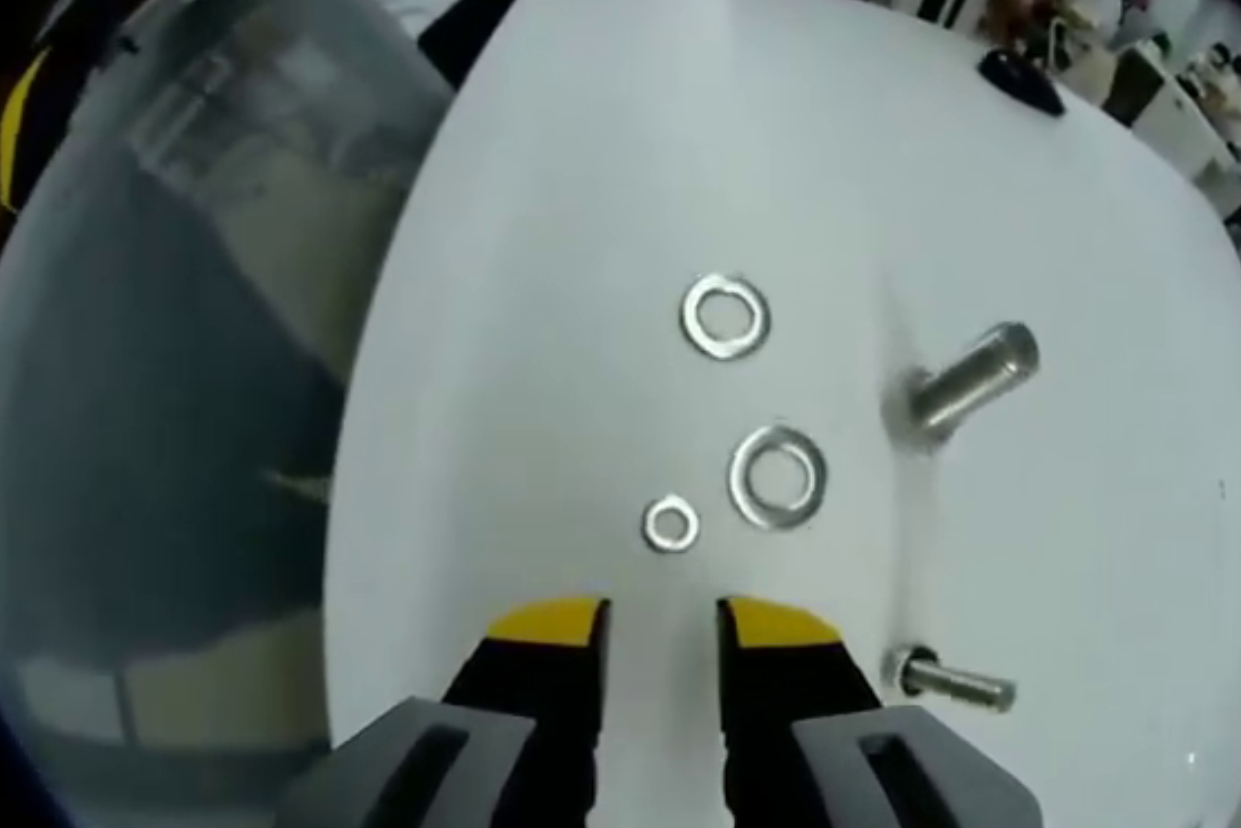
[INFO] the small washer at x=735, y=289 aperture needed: 0.03 metres.
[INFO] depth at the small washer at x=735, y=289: 0.18 metres.
